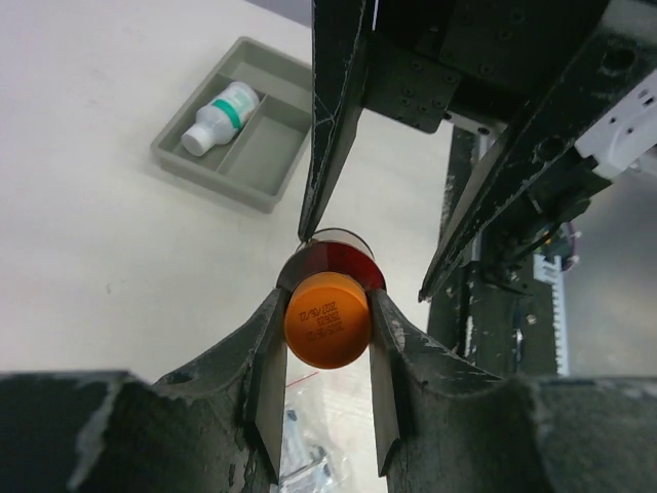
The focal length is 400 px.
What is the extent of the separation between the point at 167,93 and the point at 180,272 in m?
0.243

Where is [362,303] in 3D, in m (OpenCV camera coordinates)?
(0.009, 0.018, 0.124)

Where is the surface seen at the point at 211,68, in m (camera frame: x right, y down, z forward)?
(-0.164, -0.236, 0.530)

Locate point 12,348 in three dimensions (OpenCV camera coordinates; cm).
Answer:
(-25.6, 8.2, 31.4)

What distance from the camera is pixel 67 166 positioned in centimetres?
40.3

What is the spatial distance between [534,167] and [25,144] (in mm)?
472

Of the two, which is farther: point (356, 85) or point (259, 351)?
point (356, 85)

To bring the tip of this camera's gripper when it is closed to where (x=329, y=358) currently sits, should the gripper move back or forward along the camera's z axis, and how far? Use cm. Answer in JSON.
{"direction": "back", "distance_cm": 2.3}

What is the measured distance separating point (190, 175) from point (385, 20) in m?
0.324

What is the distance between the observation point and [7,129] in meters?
0.405

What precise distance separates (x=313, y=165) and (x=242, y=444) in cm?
11.7

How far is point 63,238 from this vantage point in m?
0.367

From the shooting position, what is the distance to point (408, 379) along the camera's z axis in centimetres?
7.7

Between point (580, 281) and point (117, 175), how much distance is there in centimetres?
57.2

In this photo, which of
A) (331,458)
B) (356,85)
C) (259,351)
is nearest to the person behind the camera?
(259,351)

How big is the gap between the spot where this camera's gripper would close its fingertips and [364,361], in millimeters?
262

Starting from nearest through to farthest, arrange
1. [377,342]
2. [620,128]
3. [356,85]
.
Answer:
[377,342], [356,85], [620,128]

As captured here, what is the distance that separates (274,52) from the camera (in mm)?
528

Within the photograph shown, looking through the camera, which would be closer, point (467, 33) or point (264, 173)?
point (467, 33)

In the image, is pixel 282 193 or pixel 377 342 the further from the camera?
pixel 282 193

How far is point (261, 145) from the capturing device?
48.7 cm

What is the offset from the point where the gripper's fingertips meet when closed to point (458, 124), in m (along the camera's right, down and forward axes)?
(0.062, -0.078, 0.045)

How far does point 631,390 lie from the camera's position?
33mm

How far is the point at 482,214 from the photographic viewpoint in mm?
156

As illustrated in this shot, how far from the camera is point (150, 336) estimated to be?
0.347 meters

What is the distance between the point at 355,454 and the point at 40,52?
21.99 inches

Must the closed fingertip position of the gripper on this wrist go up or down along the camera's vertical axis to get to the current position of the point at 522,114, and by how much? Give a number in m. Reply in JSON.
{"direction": "up", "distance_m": 0.066}
